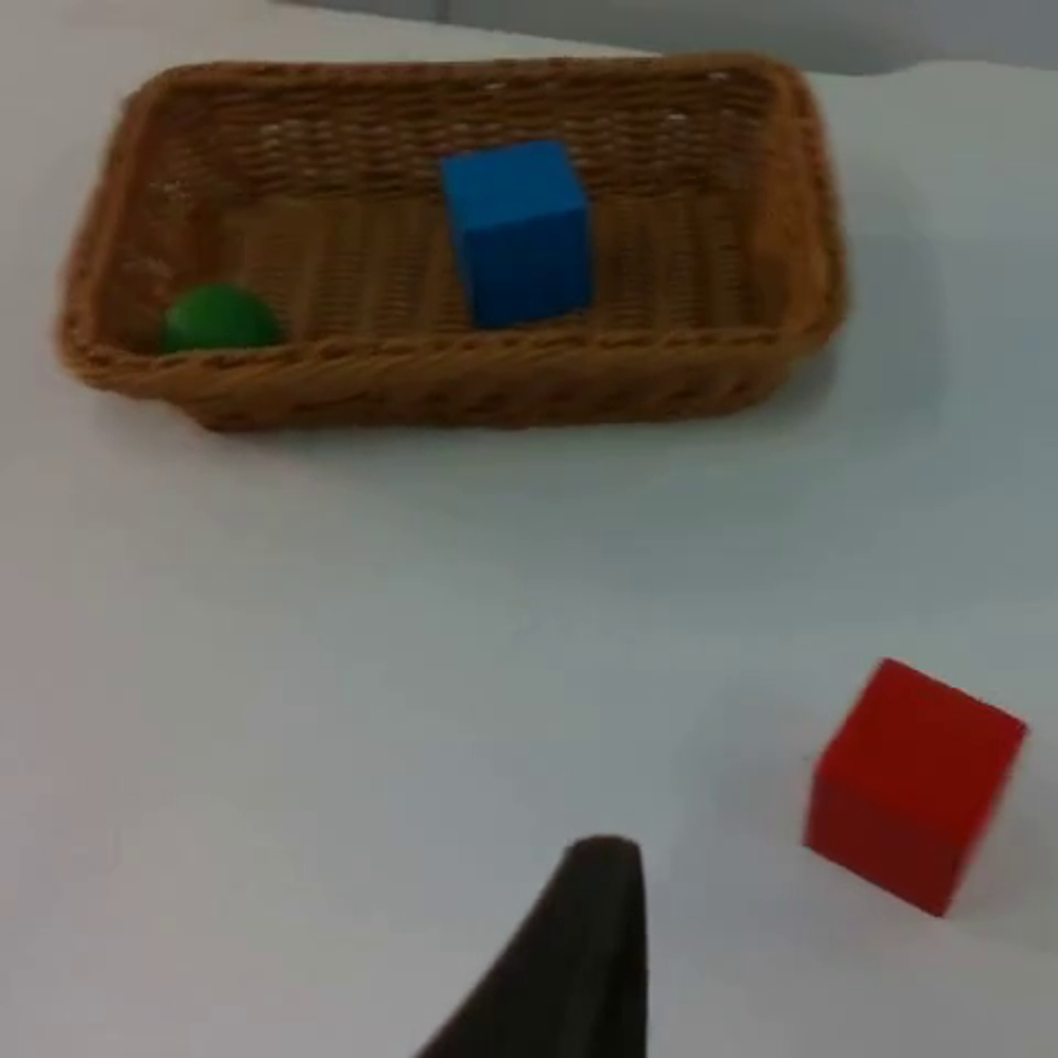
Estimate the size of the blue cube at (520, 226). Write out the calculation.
True size ≈ 6.7 cm
Edges: (507, 148), (537, 317)
Size in the image = √((537 − 507)² + (317 − 148)²) = 172 px
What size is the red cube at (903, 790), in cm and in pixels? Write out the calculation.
True size ≈ 6.4 cm
Edges: (864, 877), (951, 689)
Size in the image = √((951 − 864)² + (877 − 689)²) = 207 px
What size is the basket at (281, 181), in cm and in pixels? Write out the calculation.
True size ≈ 29.4 cm
Edges: (74, 250), (839, 237)
Size in the image = √((839 − 74)² + (250 − 237)²) = 765 px
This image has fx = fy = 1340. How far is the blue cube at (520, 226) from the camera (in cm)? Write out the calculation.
Distance = focal length × true size ÷ size in the image = 1340 × 6.7 ÷ 172 = 52.2 cm
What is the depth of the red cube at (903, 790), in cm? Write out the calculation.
Distance = focal length × true size ÷ size in the image = 1340 × 6.4 ÷ 207 = 41.4 cm
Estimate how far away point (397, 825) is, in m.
0.429
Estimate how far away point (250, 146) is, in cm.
60.3
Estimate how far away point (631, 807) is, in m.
0.432
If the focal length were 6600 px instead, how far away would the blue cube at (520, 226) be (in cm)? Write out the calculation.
Distance = focal length × true size ÷ size in the image = 6600 × 6.7 ÷ 172 = 257.1 cm
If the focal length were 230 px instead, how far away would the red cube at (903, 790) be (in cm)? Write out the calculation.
Distance = focal length × true size ÷ size in the image = 230 × 6.4 ÷ 207 = 7.1 cm
